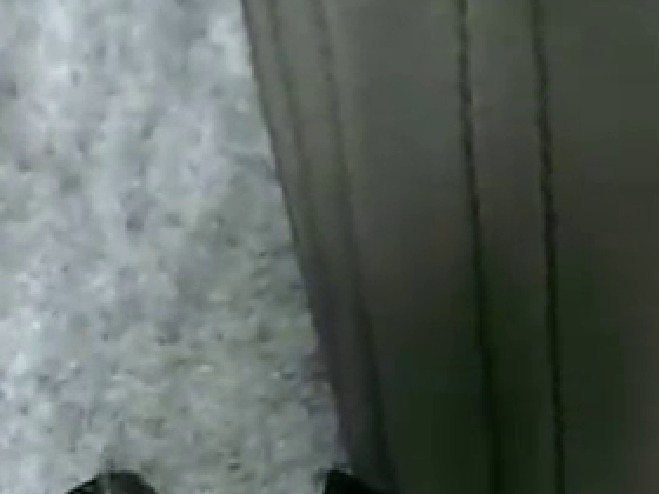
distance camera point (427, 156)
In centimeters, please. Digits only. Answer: 11.0
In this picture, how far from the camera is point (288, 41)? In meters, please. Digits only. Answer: 0.104
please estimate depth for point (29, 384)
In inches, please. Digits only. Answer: 4.4
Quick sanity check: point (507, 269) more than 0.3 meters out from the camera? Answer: no
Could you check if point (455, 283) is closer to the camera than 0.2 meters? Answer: yes
